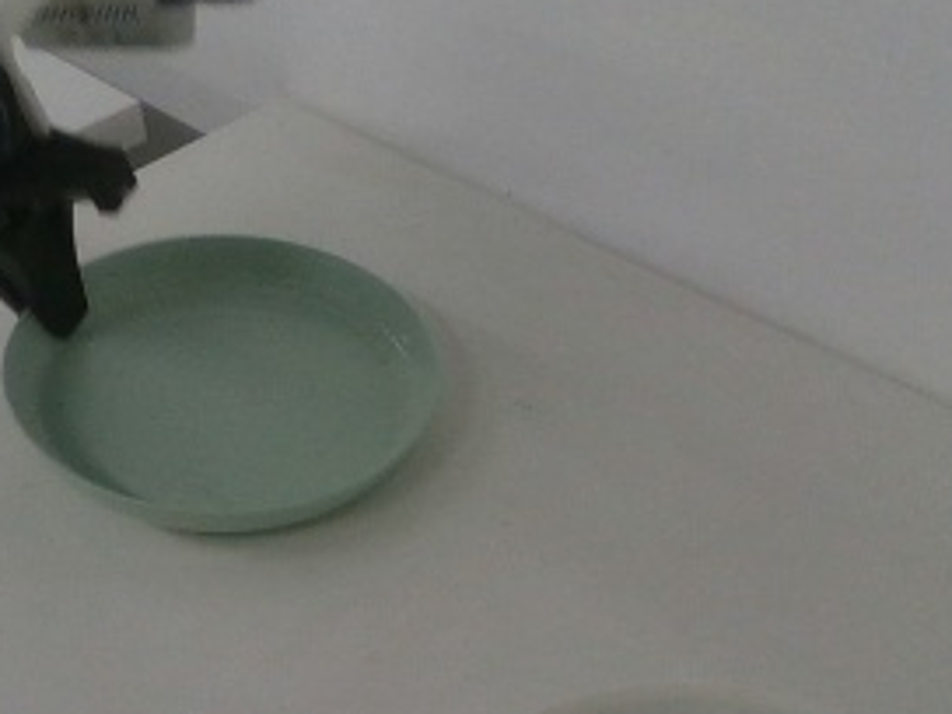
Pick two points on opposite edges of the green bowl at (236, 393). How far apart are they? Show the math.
Actual size ≈ 18.5 cm
Edge pixels: (5, 385), (439, 385)
Size in pixels = 439 - 5 = 434 px
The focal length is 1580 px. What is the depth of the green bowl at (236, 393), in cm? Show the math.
Depth = focal length · actual size / size in pixels = 1580 · 18.5 / 434 = 67.4 cm
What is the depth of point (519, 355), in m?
0.699
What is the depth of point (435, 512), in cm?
62.6
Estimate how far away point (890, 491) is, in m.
0.622
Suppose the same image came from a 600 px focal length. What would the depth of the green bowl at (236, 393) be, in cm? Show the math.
Depth = focal length · actual size / size in pixels = 600 · 18.5 / 434 = 25.6 cm
